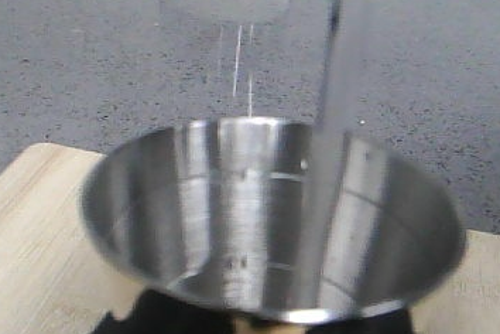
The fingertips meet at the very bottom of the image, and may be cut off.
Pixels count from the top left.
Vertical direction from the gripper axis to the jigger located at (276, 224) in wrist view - up
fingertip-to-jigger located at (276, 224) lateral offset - right 3 mm
